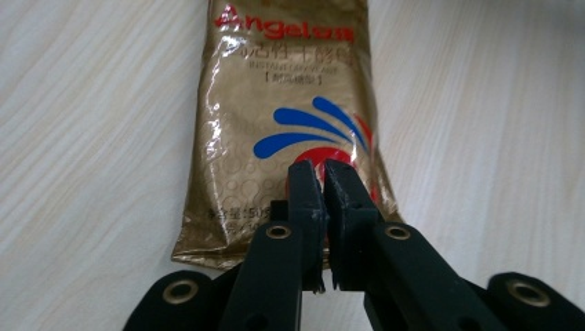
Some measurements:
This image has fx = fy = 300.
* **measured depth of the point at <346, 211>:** 7.4 cm
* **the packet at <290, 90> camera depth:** 12.9 cm
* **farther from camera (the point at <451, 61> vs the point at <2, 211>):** The point at <451, 61>
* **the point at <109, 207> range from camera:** 13.0 cm
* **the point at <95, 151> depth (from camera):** 13.9 cm
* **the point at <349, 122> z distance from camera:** 12.9 cm
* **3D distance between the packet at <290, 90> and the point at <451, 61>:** 11.4 cm
